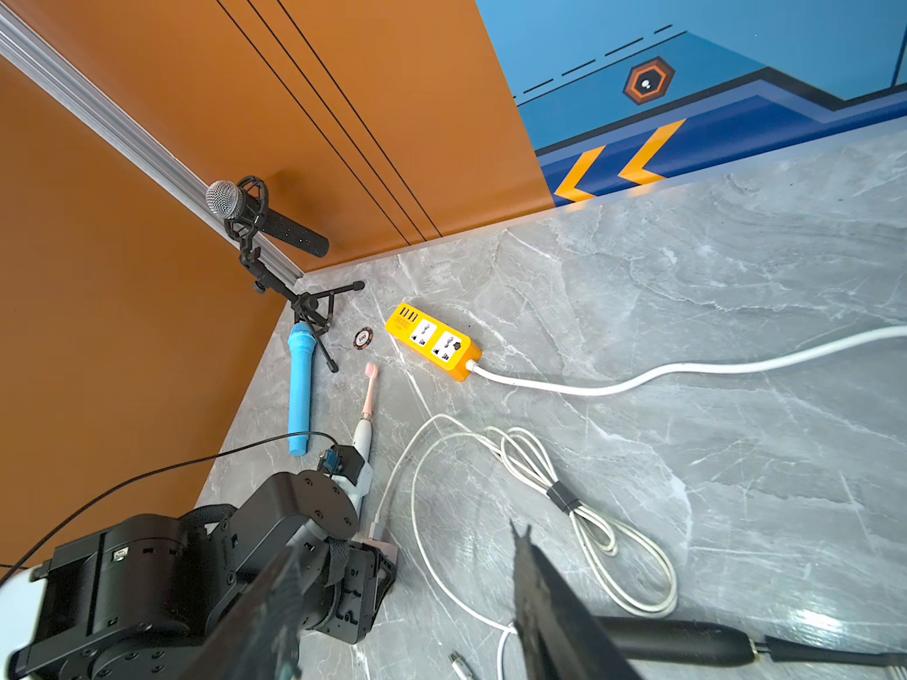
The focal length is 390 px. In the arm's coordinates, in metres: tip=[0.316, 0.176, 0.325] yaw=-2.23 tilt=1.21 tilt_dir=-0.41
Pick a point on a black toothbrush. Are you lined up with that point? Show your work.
Black toothbrush: pixel (660, 641)
Spot straight below the gripper: (634, 641)
Gap right in the picture: about 0.016 m
Gap up in the picture: about 0.000 m
Picture right, in the arm's axes = (cos(yaw), sin(yaw)) = (cos(-2.23), sin(-2.23)) = (-0.612, -0.790)
Picture up, in the arm's axes = (-sin(yaw), cos(yaw)) = (0.790, -0.612)
Move = gap right * picture right + gap up * picture up = 0.016 * (-0.612, -0.790) + 0.000 * (0.790, -0.612) = (-0.010, -0.013) m
Target = tip + move = (0.316, 0.176) + (-0.010, -0.013) = (0.306, 0.163) m
Distance to move = sqrt((-0.010)^2 + (-0.013)^2) = 0.016 m
Lined up (within 0.02 m)? 0.016 < 0.02, so yes
